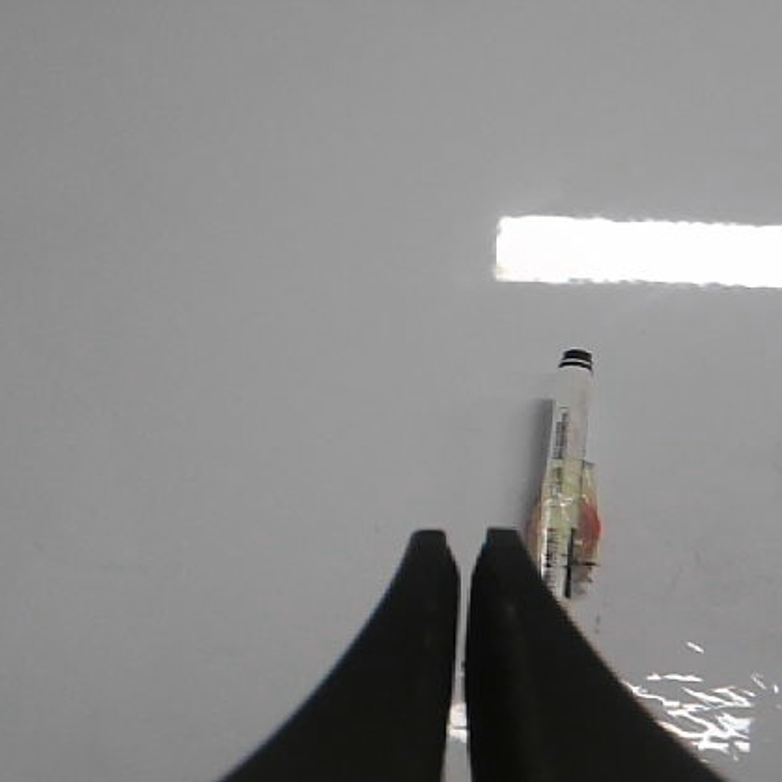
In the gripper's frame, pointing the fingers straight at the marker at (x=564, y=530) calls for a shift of 43 millimetres right and 135 millimetres down.
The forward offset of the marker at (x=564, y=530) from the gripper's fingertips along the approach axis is 225 millimetres.
